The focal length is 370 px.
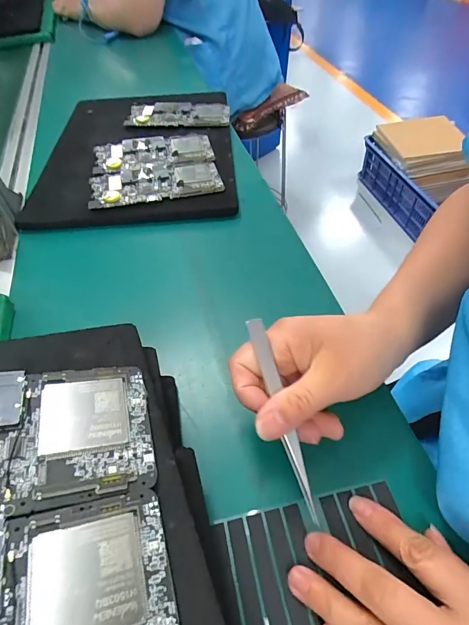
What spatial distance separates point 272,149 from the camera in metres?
1.75

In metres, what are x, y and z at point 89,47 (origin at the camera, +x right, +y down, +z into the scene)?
(-0.303, -0.554, 0.780)

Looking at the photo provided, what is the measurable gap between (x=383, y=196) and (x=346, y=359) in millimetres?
1453

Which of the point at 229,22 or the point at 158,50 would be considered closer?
the point at 158,50

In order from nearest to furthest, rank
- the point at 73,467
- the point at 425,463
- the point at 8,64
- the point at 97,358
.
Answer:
the point at 73,467, the point at 97,358, the point at 425,463, the point at 8,64

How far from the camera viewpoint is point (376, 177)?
1.50 meters

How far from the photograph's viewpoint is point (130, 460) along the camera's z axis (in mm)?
186

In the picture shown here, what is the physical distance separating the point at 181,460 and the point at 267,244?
31.7cm

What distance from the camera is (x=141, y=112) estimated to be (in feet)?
1.81

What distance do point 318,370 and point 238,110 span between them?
1.02 metres

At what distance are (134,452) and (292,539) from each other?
0.11 metres

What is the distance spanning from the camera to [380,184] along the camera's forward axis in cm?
149.8

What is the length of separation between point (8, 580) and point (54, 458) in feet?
0.16

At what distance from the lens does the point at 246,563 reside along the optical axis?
224 millimetres

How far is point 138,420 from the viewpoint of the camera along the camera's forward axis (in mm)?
203

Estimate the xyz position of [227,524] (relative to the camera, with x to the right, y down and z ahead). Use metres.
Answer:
(-0.004, 0.133, 0.234)

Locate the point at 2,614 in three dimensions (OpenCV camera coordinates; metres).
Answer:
(-0.084, 0.110, 0.136)

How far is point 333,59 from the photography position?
2.31 metres

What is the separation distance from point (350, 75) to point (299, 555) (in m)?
2.50

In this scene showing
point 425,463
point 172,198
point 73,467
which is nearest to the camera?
point 73,467

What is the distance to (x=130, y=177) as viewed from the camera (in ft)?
1.47

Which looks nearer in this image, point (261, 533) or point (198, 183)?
point (261, 533)

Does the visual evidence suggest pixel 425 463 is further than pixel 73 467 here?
Yes
